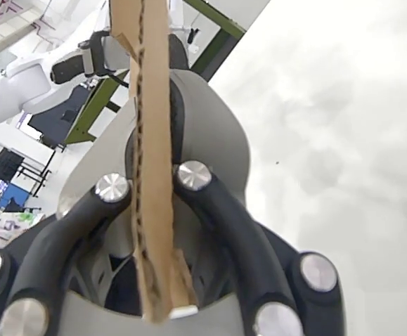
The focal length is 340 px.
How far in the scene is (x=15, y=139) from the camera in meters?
5.613

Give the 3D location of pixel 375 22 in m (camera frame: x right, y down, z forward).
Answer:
(0.204, -0.170, 0.381)

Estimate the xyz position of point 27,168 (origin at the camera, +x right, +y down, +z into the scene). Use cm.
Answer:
(-297.9, 3.3, 548.5)

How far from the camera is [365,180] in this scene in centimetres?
32.2

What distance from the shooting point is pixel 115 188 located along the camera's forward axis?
83 millimetres

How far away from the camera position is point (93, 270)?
0.080 metres

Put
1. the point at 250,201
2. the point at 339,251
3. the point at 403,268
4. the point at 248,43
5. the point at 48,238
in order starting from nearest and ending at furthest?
the point at 48,238
the point at 403,268
the point at 339,251
the point at 250,201
the point at 248,43

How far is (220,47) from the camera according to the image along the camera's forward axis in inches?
52.11

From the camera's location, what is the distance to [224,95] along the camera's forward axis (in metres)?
0.658

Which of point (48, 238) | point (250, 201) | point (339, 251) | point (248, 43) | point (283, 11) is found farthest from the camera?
point (248, 43)

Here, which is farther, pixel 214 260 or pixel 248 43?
pixel 248 43

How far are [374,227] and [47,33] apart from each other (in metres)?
7.170

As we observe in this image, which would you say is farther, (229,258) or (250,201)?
(250,201)

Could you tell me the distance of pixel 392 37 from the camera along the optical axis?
1.153ft

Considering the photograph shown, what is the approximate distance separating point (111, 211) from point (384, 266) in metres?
0.261

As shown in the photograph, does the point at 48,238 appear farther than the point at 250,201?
No

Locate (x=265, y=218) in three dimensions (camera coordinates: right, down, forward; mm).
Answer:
(70, 56, 419)

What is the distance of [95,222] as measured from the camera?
0.079 m

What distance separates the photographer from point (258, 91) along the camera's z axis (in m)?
0.549

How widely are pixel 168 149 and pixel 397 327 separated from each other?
24.6cm

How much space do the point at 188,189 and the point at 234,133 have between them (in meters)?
0.030

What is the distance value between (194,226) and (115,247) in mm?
20

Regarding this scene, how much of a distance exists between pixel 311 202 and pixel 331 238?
48mm
